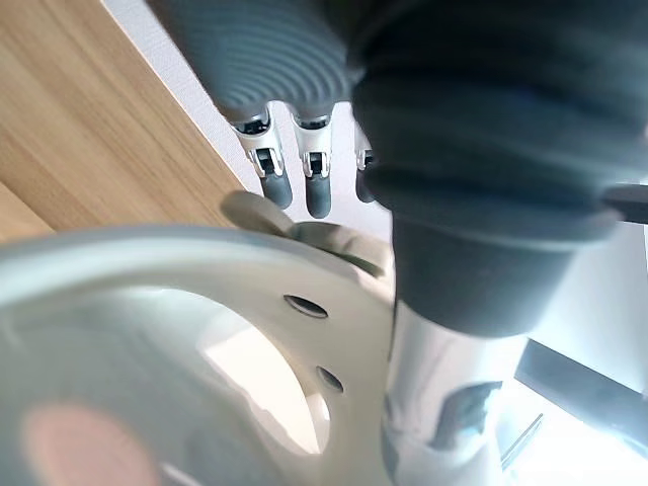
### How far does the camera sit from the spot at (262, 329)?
About 0.104m

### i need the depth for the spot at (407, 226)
About 0.057m

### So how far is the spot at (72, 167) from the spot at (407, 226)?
About 0.104m

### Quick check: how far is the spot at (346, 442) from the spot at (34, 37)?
About 0.165m

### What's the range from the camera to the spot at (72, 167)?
About 0.094m

